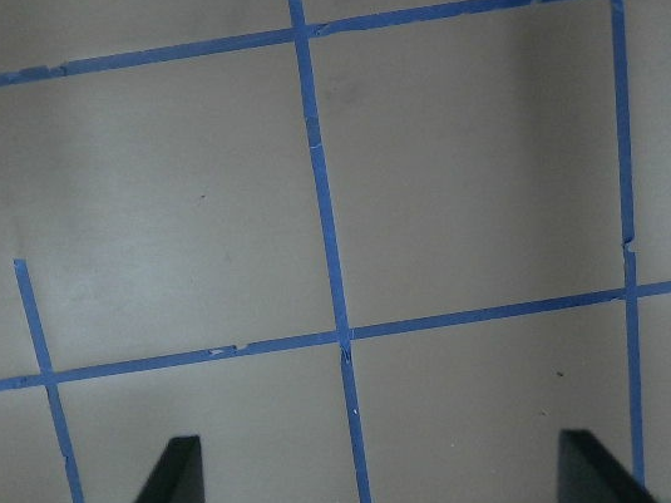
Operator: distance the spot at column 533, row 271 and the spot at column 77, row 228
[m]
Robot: around 0.367m
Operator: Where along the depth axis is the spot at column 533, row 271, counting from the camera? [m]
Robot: around 0.477m
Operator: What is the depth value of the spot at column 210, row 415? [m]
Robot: around 0.496m
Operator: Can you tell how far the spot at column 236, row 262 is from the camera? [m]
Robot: around 0.468m
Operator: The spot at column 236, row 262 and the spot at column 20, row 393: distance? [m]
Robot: around 0.213m
